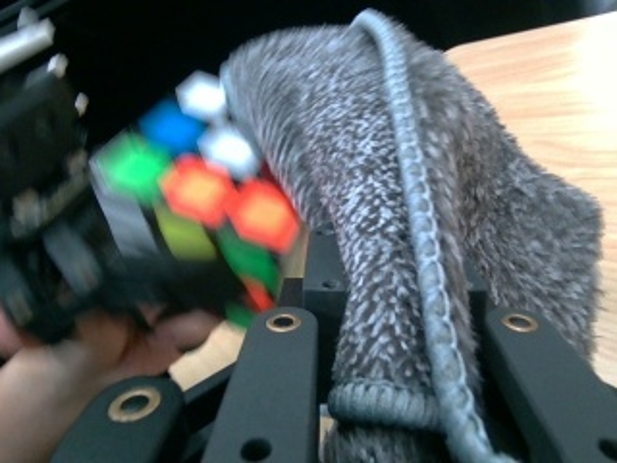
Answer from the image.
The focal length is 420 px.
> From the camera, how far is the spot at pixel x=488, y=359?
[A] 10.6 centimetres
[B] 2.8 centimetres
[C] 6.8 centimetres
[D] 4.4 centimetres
C
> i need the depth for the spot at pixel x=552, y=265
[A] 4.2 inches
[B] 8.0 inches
A
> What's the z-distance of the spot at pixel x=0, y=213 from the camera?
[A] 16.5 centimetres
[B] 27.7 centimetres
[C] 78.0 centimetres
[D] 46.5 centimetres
A
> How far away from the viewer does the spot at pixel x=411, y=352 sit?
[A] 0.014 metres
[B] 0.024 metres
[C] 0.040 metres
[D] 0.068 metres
D
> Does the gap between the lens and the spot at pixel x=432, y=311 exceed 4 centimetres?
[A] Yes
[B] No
A
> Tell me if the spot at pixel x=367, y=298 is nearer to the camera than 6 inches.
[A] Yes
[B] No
A
